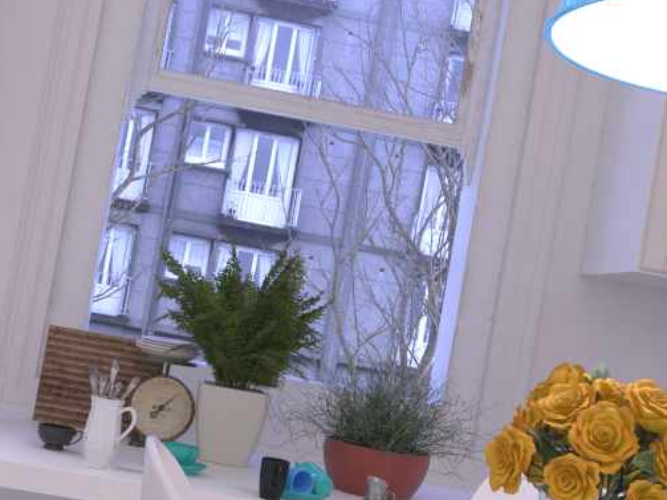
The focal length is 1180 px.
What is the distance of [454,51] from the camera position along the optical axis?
3499 mm

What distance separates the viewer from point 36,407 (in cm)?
283

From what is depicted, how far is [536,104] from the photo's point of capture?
338cm

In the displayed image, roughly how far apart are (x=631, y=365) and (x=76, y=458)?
172 cm

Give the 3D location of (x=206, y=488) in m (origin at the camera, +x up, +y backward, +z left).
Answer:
(-0.46, -2.24, 0.24)

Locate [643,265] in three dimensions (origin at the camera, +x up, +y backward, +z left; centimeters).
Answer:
(-4, -299, -76)

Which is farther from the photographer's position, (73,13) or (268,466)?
(73,13)

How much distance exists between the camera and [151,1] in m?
3.35

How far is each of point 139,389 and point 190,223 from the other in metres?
3.85

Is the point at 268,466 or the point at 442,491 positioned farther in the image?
the point at 442,491

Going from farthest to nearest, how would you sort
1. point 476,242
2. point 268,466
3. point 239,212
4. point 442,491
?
1. point 239,212
2. point 476,242
3. point 442,491
4. point 268,466

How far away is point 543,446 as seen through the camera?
1371 mm

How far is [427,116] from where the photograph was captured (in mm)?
3480

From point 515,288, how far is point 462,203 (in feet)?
1.09

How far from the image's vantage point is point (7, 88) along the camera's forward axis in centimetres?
315

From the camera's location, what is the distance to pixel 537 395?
1.44 meters

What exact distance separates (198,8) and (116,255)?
3265 millimetres

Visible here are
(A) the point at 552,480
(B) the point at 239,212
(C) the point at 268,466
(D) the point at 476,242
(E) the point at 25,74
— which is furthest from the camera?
(B) the point at 239,212

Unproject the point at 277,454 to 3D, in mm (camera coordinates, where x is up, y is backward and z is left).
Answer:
(-560, -3210, 153)

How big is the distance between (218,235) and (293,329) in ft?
12.9

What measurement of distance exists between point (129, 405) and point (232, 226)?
3895 millimetres

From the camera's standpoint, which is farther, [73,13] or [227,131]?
[227,131]

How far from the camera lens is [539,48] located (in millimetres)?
3416
